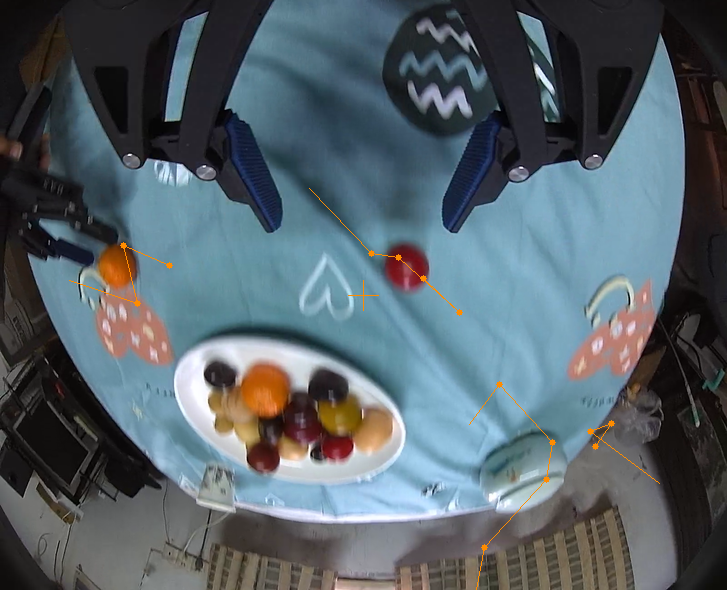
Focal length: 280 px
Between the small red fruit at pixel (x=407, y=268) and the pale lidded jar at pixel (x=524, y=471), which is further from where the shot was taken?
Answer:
The pale lidded jar.
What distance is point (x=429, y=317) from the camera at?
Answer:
Around 0.220 m.
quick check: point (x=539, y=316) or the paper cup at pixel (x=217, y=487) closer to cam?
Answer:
Point (x=539, y=316).
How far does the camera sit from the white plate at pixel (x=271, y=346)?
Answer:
Around 0.200 m.
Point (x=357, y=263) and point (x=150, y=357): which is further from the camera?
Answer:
Point (x=150, y=357).
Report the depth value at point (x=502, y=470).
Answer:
Around 0.287 m.
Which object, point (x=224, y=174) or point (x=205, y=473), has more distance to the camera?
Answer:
Point (x=205, y=473).
